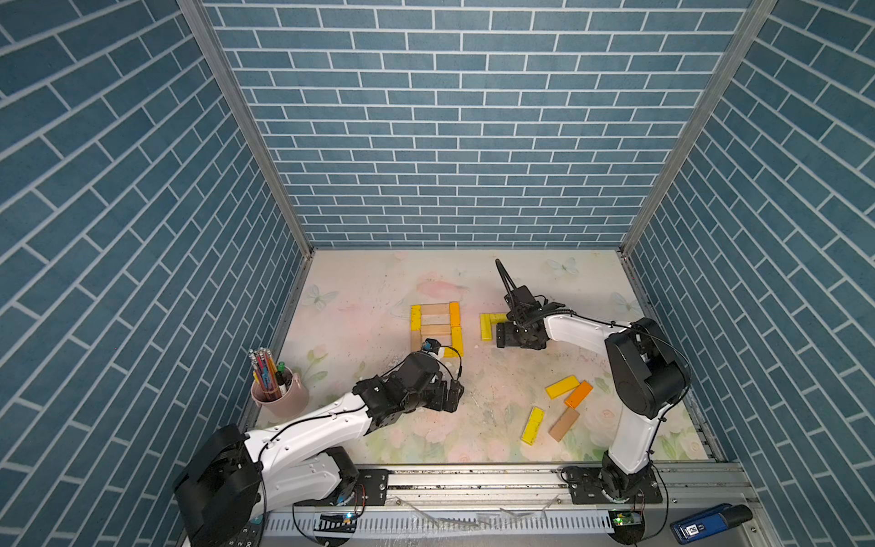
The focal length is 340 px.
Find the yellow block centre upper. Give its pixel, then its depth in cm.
(457, 336), 99.4 cm
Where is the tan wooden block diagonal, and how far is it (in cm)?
(425, 328), 100.8 cm
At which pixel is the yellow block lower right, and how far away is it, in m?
(530, 430), 0.827 m
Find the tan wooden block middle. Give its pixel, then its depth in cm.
(415, 336), 99.6 cm
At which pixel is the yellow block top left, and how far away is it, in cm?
(416, 311), 105.2 cm
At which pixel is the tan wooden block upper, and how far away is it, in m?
(427, 309), 1.056 m
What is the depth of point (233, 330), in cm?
86.0
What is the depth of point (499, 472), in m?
0.78
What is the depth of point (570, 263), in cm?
120.9
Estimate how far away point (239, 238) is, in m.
0.88
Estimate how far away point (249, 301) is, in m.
0.93
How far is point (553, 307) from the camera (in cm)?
72.4
